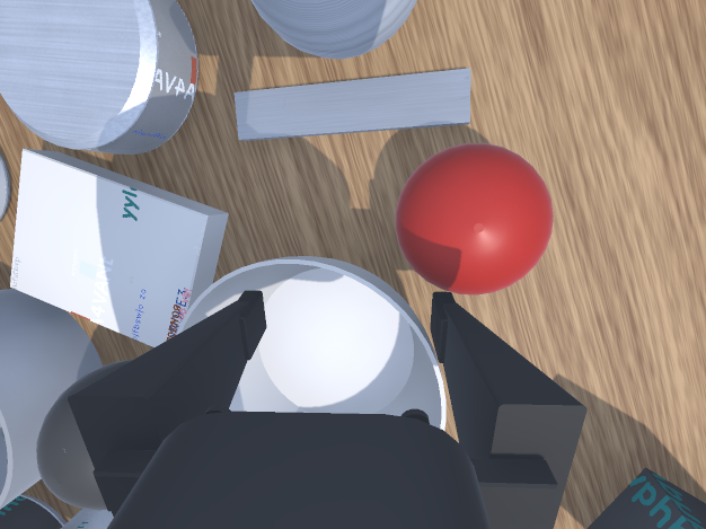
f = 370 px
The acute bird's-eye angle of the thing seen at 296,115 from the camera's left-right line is 3°.
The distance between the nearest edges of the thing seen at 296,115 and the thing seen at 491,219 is 1.8 centimetres.
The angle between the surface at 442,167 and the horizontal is 52°.
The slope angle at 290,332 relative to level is 0°.
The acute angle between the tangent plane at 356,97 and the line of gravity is 90°.
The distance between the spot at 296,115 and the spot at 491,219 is 10.4 centimetres.
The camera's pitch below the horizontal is 73°.
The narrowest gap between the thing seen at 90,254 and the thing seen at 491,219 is 8.8 centimetres.
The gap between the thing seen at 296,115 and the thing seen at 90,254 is 3.7 centimetres.
